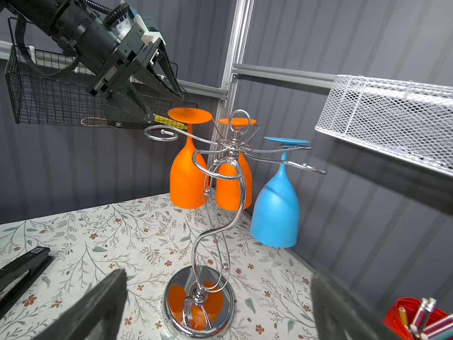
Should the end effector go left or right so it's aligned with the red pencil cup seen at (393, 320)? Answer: Right.
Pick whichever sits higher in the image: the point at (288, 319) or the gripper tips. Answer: The gripper tips.
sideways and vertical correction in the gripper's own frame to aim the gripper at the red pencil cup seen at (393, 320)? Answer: 26.8 centimeters to the right, 23.8 centimeters down.
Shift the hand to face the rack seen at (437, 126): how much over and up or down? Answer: 32.7 centimeters to the right, 1.0 centimeters up.
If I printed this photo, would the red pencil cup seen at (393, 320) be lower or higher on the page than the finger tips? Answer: Lower.
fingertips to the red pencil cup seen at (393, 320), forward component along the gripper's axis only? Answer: Roughly 10.2 centimeters.
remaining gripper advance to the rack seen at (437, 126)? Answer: Roughly 21.7 centimeters.
